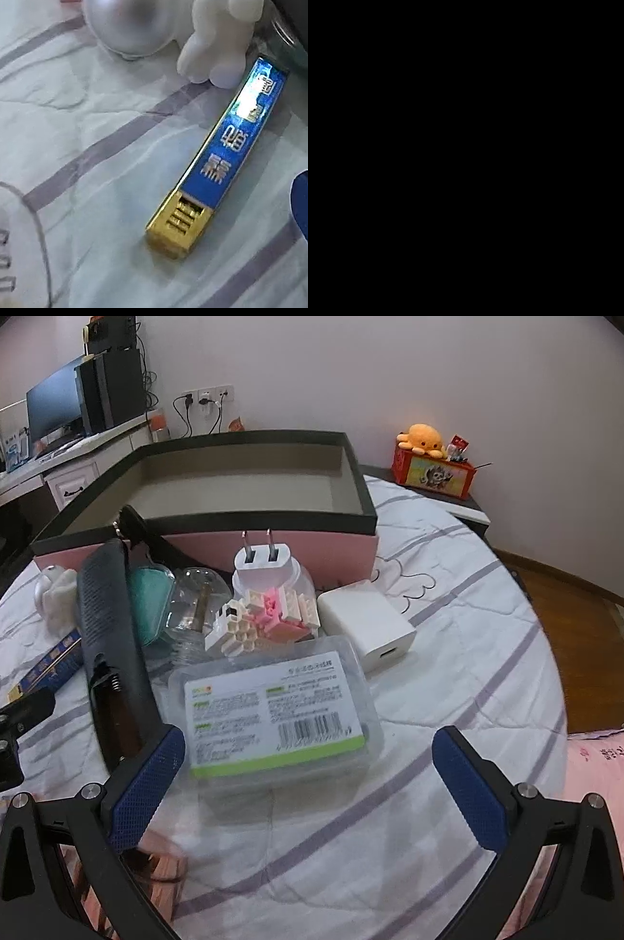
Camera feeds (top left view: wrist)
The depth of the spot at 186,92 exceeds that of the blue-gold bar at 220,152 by 2.7 centimeters.
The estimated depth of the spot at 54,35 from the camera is 15.2 centimeters.
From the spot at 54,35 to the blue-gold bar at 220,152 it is 9.2 centimeters.
